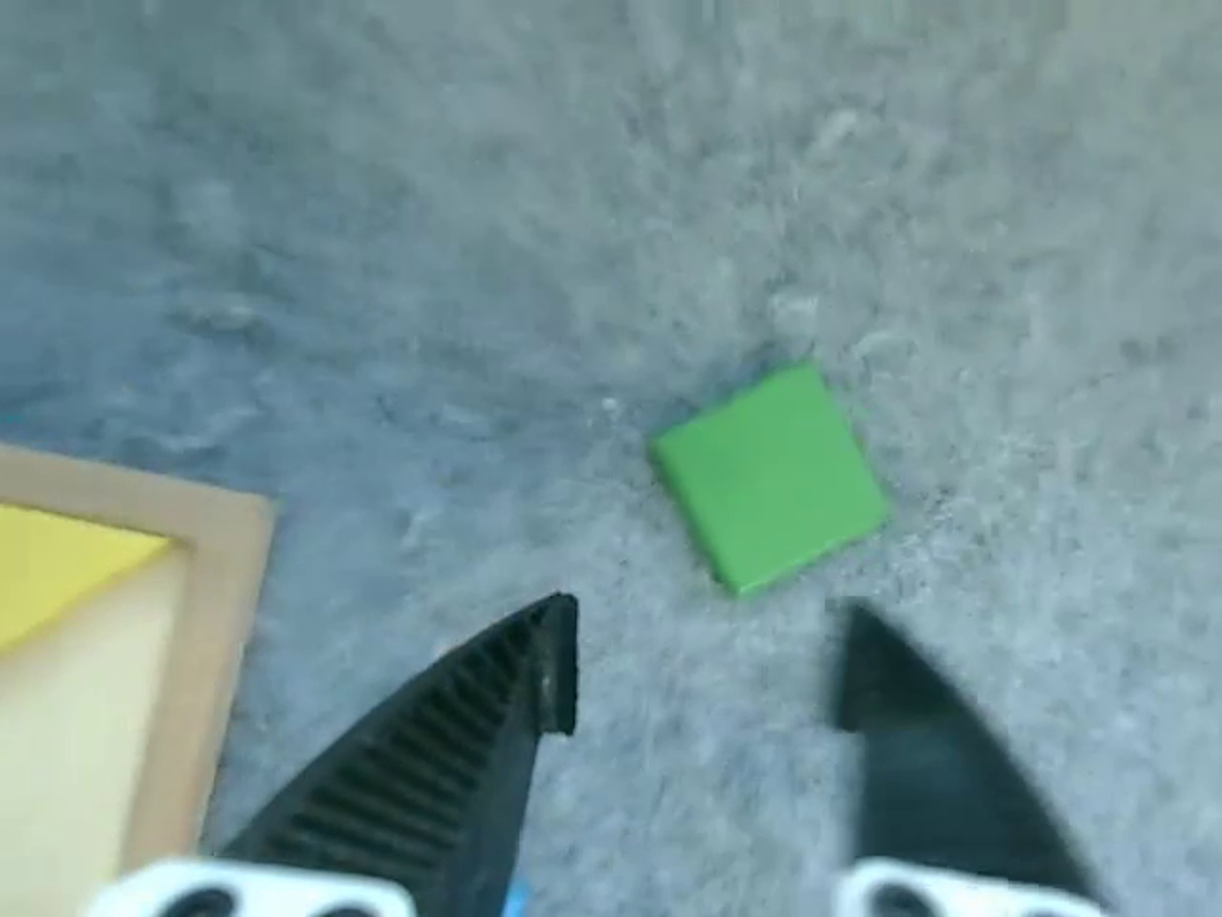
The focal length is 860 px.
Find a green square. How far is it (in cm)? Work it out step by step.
Location: (770, 480)
Edges: (688, 524), (855, 435)
Span in the image = sqrt((855 - 688)^2 + (524 - 435)^2) = 189 px
Actual span: about 3.8 cm
Depth = focal length * actual span / span in the image = 860 * 3.8 / 189 = 17.3 cm
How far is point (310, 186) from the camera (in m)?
0.173
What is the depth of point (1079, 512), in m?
0.179
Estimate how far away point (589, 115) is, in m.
0.179
